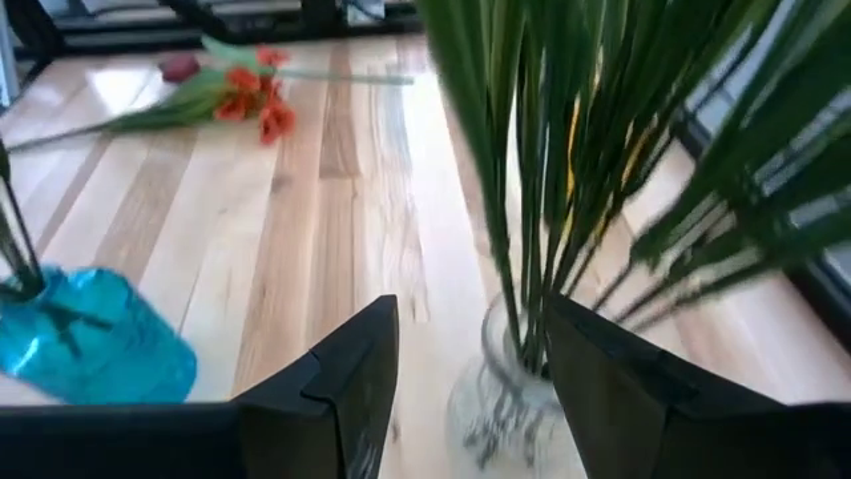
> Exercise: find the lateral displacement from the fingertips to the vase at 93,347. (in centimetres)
Approximately 17.5 centimetres to the left.
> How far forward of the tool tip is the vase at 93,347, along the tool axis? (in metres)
Close to 0.080 metres.
